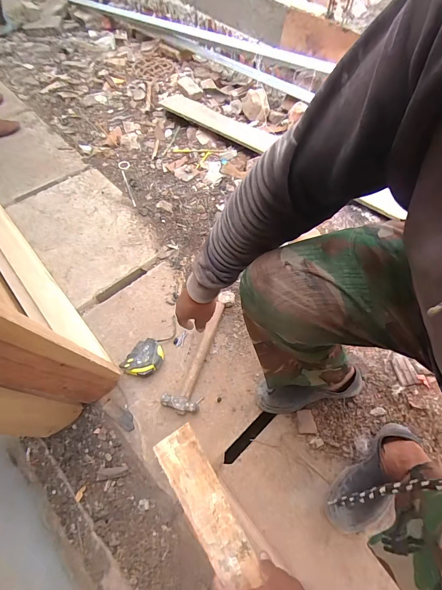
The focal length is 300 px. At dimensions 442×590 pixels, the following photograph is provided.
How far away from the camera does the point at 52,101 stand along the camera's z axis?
1488 millimetres

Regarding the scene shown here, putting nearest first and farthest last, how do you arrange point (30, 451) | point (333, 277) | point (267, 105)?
point (333, 277) → point (30, 451) → point (267, 105)

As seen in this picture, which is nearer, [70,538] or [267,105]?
[70,538]

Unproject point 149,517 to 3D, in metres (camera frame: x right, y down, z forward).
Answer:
(-0.165, 0.514, 0.682)

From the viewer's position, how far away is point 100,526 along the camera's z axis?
0.672 m

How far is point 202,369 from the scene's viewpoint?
0.836 metres

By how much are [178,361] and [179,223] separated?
524 millimetres

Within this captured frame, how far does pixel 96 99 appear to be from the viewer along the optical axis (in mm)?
1464

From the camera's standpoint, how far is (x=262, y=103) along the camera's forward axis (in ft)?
4.683

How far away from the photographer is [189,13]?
175.4 cm

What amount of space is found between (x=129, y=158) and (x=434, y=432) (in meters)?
1.450

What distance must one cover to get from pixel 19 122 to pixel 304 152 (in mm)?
1627

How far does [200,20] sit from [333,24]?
32.11 inches

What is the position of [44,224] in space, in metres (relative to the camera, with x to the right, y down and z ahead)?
(-0.649, -0.261, 1.089)

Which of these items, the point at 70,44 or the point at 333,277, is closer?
the point at 333,277

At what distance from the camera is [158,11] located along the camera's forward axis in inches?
66.82

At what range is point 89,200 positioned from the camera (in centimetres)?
116.7

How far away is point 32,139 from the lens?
4.358ft

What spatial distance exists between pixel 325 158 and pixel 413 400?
0.722 meters

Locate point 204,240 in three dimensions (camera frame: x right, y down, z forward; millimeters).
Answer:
(-60, -197, 1072)

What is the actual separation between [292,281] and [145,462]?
2.008ft

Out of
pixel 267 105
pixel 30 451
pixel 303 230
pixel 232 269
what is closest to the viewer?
pixel 303 230

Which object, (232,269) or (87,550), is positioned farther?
(87,550)
